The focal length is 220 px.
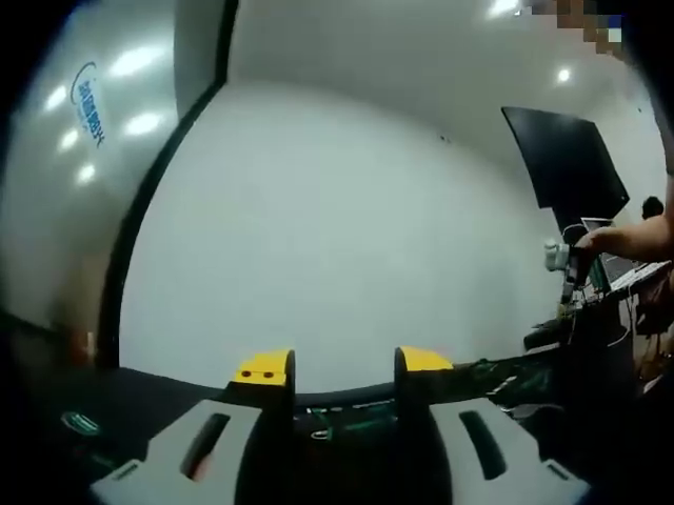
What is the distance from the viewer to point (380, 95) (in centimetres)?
132.8

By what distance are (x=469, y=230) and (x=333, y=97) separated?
1.225m

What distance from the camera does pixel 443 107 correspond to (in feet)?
4.560

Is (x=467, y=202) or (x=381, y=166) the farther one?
(x=467, y=202)

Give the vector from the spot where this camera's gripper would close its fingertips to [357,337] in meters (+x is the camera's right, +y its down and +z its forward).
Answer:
(0.055, 0.223, 0.557)

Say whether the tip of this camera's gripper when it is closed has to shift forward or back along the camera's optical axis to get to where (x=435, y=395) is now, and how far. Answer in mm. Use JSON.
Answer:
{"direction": "back", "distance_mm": 61}

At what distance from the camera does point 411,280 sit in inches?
33.29

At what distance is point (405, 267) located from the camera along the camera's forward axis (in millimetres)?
862

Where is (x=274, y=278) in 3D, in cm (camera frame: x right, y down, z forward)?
(-20.7, 8.1, 66.7)

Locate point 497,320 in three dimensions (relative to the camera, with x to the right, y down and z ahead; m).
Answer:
(0.844, 0.368, 0.948)

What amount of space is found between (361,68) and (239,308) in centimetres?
154.8

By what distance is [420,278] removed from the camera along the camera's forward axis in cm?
86.6

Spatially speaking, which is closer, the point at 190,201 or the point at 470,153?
the point at 190,201

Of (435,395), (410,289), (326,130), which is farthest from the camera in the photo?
(326,130)

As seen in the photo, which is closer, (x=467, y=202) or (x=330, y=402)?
(x=330, y=402)

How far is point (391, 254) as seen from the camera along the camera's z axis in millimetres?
861

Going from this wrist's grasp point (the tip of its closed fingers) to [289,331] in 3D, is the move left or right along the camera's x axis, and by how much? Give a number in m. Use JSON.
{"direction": "left", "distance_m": 0.151}

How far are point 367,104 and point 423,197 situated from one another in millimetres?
860

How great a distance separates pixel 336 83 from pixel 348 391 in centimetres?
170.3

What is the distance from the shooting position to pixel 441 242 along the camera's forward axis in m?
0.996

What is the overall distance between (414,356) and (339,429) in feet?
0.638

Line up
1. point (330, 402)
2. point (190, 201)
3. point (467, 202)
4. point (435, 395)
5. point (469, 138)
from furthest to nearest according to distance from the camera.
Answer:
1. point (469, 138)
2. point (467, 202)
3. point (190, 201)
4. point (330, 402)
5. point (435, 395)

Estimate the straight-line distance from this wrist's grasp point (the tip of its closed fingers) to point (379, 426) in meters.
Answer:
0.182

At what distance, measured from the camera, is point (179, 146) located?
0.717m

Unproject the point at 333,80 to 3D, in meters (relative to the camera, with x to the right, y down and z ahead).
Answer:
(-0.054, -1.178, 1.199)

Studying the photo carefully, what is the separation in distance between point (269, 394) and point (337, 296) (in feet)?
2.159

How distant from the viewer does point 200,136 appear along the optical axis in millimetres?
776
